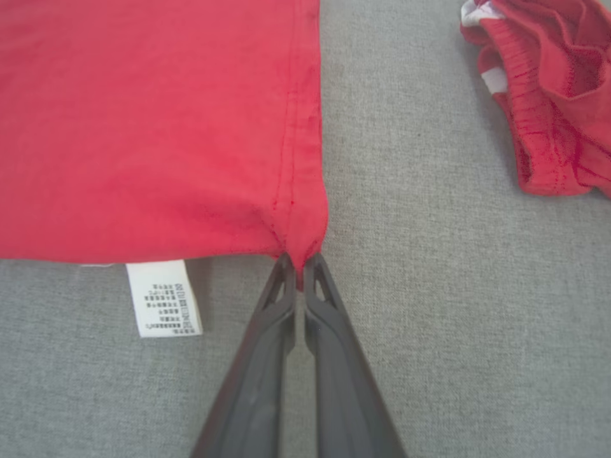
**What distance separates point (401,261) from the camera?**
Roughly 5.7 in.

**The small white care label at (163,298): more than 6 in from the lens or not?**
No.

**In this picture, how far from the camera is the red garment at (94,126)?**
Roughly 6.4 in.

